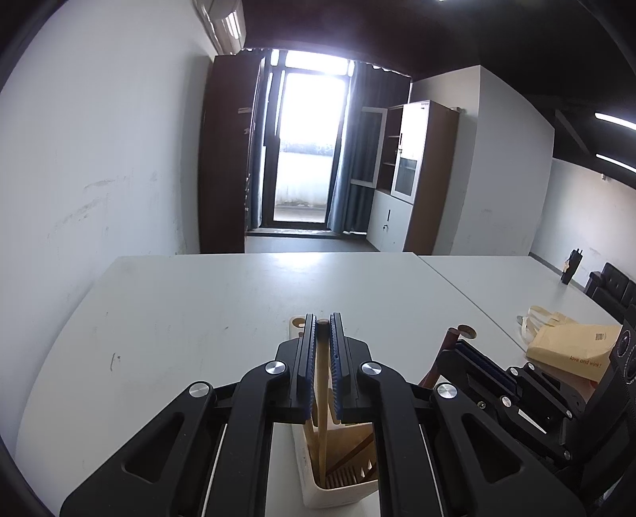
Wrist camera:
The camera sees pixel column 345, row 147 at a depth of 2.70 metres.
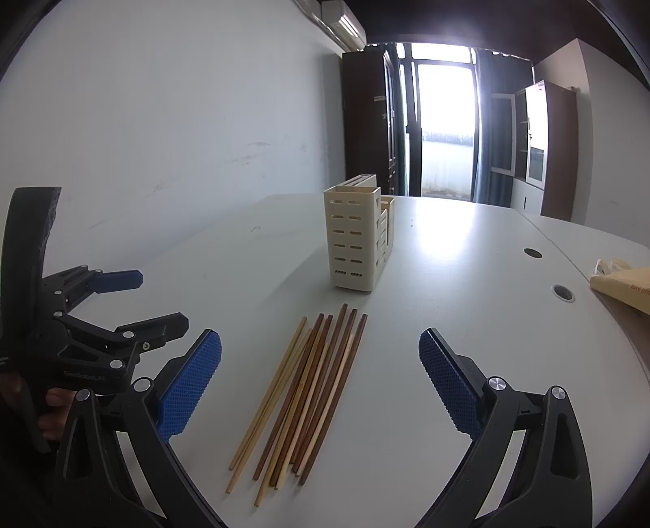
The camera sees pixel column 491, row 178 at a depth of 2.42 metres.
